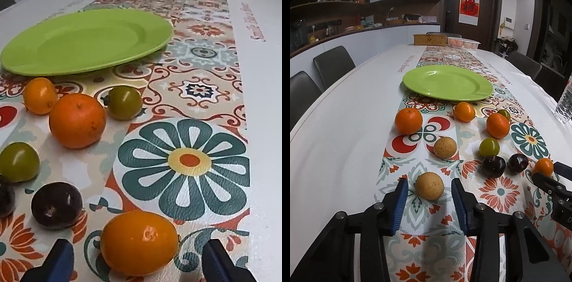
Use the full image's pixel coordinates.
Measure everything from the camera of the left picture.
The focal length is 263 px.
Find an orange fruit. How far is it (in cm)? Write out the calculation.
Position in the image: (139, 242)
Edge pixels: (103, 258), (174, 227)
Span in pixels = sqrt((174 - 103)^2 + (258 - 227)^2) = 77 px
Actual span: about 3.6 cm
Depth = focal length * actual span / span in pixels = 263 * 3.6 / 77 = 12.3 cm
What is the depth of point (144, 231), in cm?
11.5
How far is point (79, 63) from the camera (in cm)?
25.6
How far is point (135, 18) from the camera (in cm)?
32.7
